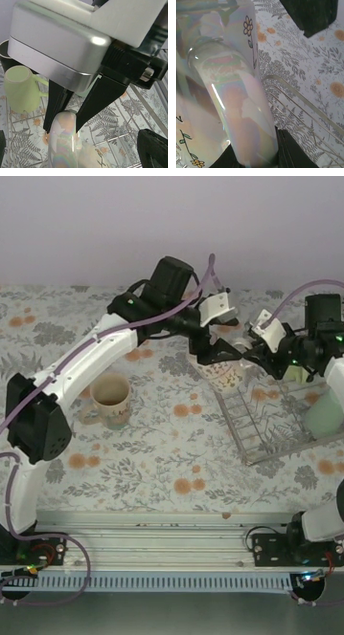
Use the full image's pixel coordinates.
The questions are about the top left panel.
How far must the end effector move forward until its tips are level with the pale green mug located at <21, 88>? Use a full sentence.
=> Looking down the gripper's axis, the fingertips are behind the pale green mug located at <21, 88> by 23.6 centimeters.
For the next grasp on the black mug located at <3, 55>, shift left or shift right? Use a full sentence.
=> With the gripper as reference, the black mug located at <3, 55> sits to the left.
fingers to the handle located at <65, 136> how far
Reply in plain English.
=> Straight-line range from the fingertips to the handle located at <65, 136>: 1.5 centimeters.
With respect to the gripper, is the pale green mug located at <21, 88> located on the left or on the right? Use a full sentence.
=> To center on the pale green mug located at <21, 88>, the arm must translate left.
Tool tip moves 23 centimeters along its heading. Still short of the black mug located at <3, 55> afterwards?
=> yep
